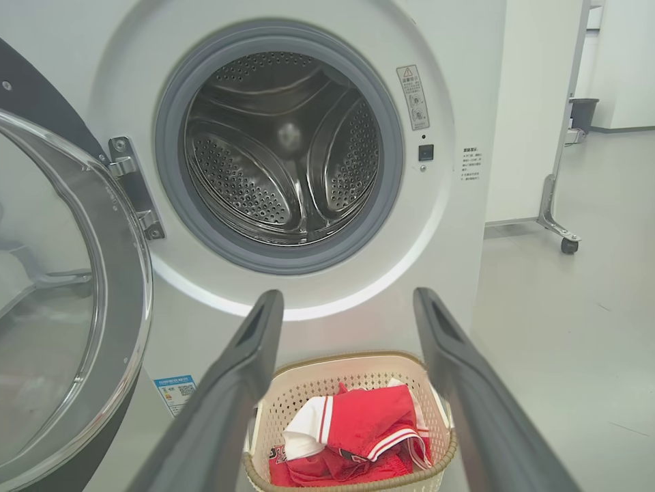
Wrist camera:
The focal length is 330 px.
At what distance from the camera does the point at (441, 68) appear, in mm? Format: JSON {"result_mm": 421}
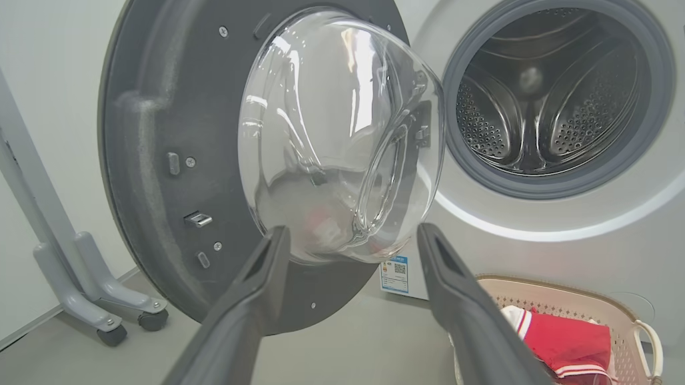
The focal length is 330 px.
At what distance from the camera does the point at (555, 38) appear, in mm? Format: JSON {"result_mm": 483}
